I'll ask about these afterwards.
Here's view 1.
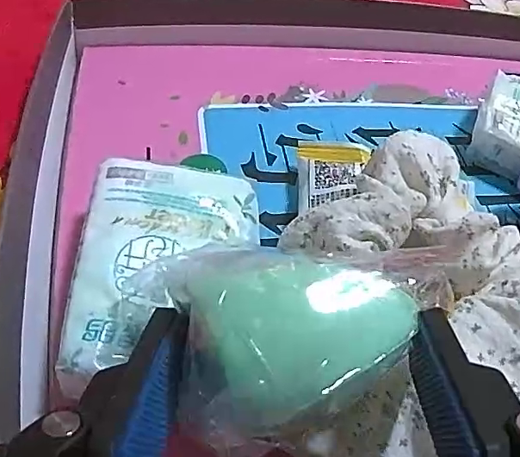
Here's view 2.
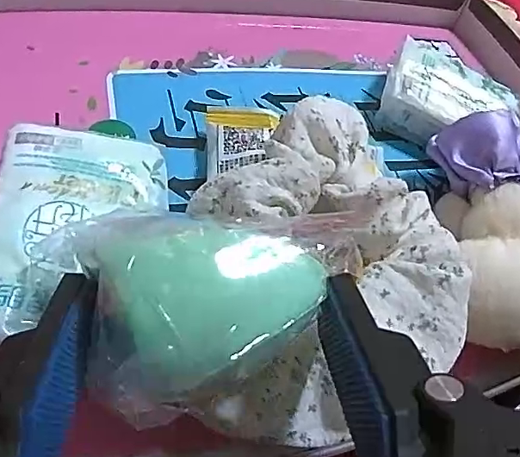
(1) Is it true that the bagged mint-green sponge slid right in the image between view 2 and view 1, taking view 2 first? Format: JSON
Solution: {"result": "yes"}
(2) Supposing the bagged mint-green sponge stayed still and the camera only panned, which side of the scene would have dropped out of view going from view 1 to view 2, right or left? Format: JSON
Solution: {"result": "left"}
